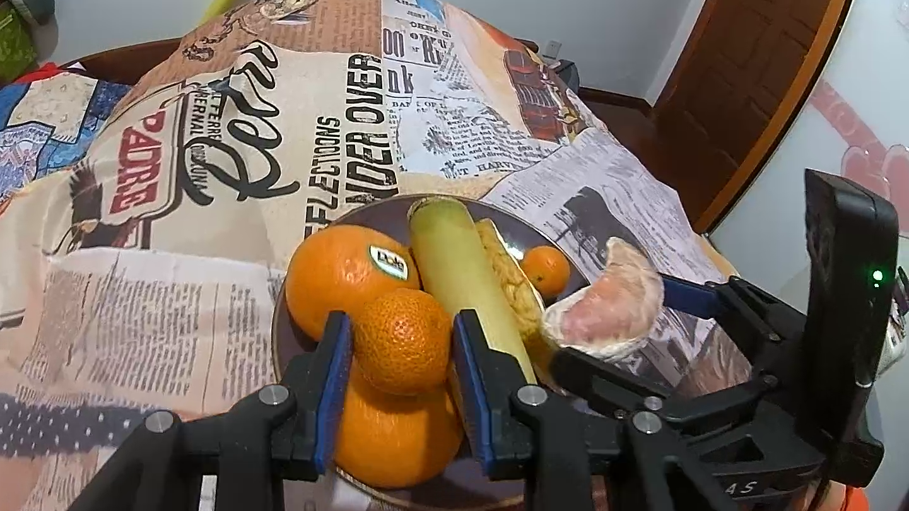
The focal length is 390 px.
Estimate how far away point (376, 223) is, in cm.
23.8
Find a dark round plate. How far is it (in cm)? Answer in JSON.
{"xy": [462, 490], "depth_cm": 14.9}
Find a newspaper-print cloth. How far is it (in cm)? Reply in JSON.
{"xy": [125, 279], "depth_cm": 17.9}
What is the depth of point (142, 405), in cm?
13.9
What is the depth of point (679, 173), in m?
1.718
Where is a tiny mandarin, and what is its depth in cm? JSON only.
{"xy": [402, 330], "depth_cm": 11.6}
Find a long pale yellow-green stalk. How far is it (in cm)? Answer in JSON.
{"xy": [458, 276], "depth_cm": 16.0}
